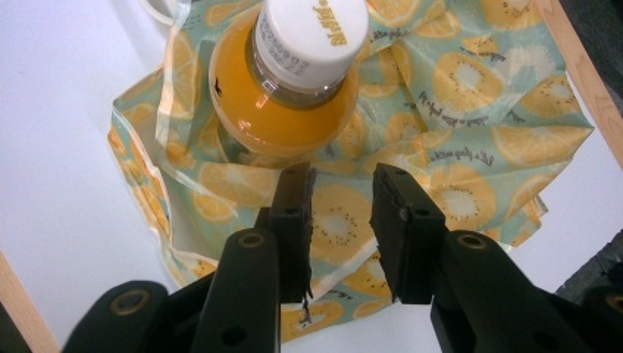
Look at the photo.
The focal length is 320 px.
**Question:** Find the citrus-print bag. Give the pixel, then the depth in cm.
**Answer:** (470, 111), 21.3 cm

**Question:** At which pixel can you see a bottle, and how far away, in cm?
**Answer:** (294, 88), 9.9 cm

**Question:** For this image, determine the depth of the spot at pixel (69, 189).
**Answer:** About 21.0 cm.

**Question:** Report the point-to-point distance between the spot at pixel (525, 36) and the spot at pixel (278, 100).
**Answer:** About 19.8 cm.

